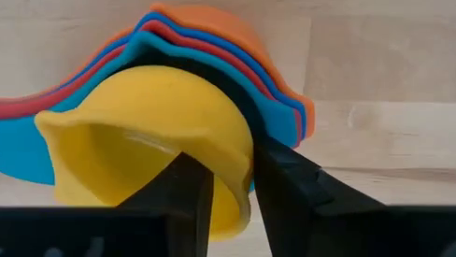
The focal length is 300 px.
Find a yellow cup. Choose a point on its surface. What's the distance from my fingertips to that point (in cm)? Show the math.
Where the fingertips would meet: at (235, 142), depth ~ 10.9 cm
Yellow cup: at (156, 113), depth ~ 8.6 cm
Ahead = object depth - fingertip depth = 8.6 - 10.9 = -2.3 cm
Right of the fingertips ~ -2.5 cm
Down from the fingertips ~ -1.2 cm
Distance = sqrt(ahead**2 + right**2 + down**2) = sqrt((-2.3)**2 + (-2.5)**2 + (-1.2)**2) = 3.6 cm
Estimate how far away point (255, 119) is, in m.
0.105
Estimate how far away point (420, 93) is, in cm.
15.6
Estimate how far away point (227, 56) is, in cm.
10.0
